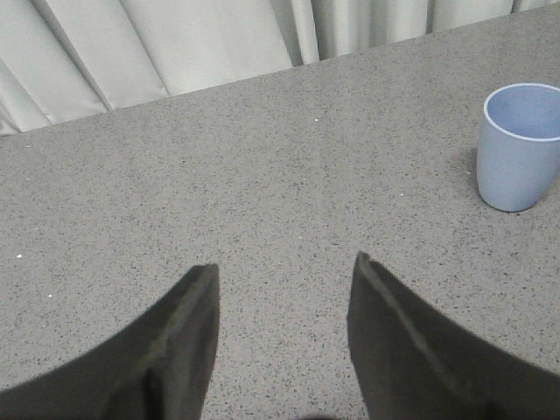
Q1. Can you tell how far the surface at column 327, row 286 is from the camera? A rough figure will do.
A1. Seen from the camera, the surface at column 327, row 286 lies at a depth of 40 centimeters.

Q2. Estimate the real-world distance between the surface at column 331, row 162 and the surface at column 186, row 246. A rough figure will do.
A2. The distance of the surface at column 331, row 162 from the surface at column 186, row 246 is about 19 centimeters.

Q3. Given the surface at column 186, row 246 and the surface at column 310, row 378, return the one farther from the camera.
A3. Between the surface at column 186, row 246 and the surface at column 310, row 378, the object deeper in the scene is the surface at column 186, row 246.

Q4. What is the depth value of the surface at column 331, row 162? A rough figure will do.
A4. The surface at column 331, row 162 is at a depth of 51 centimeters.

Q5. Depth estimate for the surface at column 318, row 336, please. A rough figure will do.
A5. The camera is separated from the surface at column 318, row 336 by 37 centimeters.

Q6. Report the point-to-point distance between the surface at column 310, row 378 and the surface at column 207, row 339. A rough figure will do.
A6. The actual distance between the surface at column 310, row 378 and the surface at column 207, row 339 is close to 27 centimeters.

